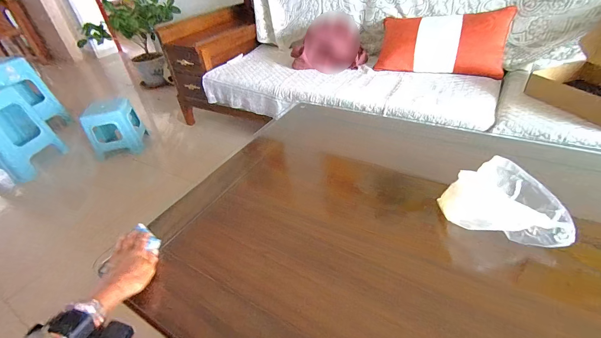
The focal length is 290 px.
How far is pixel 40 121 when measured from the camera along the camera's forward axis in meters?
1.742

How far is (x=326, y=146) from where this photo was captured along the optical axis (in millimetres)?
902

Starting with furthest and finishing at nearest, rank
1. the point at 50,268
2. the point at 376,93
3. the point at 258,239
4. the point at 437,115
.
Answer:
the point at 50,268 → the point at 376,93 → the point at 437,115 → the point at 258,239

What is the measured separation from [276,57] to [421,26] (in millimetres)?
840

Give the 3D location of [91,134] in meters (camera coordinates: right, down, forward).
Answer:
(-1.279, -0.213, 1.785)

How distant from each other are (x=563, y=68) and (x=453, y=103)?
0.470 meters

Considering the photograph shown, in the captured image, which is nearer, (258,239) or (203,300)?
(203,300)

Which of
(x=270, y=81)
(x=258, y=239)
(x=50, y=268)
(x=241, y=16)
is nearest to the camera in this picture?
(x=258, y=239)

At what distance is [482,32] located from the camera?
1.306 m

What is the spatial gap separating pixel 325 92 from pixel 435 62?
55.0 centimetres

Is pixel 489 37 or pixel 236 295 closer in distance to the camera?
pixel 236 295

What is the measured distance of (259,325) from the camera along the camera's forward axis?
0.434 meters

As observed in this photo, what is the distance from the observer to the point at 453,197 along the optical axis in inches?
21.51

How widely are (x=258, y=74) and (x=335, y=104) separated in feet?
1.719

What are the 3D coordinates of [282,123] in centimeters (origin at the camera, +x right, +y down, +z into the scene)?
(-5.8, -14.5, 93.4)

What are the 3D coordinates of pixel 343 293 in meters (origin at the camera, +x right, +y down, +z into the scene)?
(0.069, 0.198, 0.465)

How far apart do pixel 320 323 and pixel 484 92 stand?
120.1cm

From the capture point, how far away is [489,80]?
1.289m

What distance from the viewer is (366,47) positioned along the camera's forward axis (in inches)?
68.57

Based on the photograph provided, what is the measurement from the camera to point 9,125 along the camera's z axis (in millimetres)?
1659

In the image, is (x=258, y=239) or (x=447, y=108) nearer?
(x=258, y=239)

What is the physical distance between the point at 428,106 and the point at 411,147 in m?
0.378

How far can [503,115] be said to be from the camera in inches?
41.81
